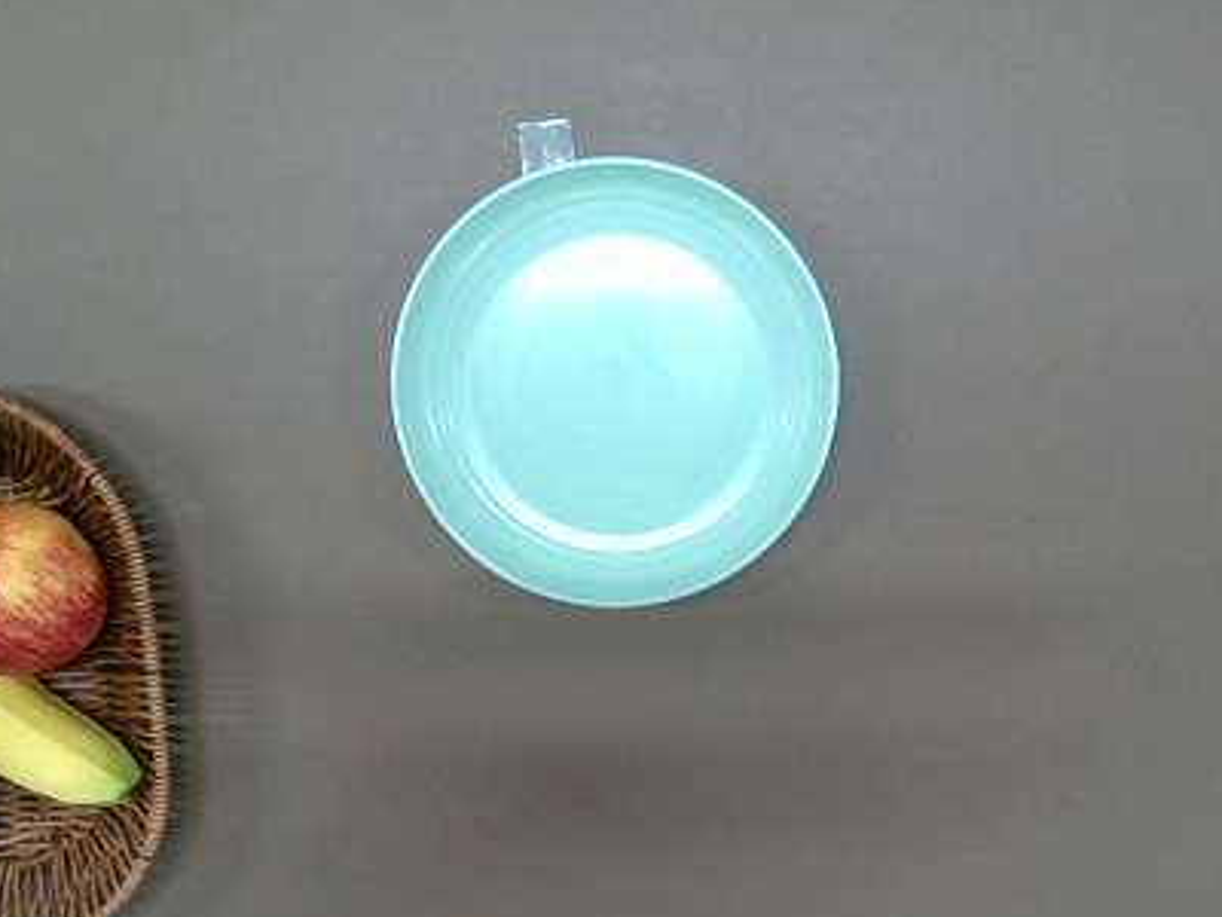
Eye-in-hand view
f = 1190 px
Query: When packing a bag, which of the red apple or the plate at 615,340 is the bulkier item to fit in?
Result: the plate
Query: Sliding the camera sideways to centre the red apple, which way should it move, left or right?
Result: left
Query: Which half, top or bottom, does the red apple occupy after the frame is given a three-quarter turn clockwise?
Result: bottom
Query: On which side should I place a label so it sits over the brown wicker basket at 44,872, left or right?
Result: left
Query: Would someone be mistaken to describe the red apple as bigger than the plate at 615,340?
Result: yes
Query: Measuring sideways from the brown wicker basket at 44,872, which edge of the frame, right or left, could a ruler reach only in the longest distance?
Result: right
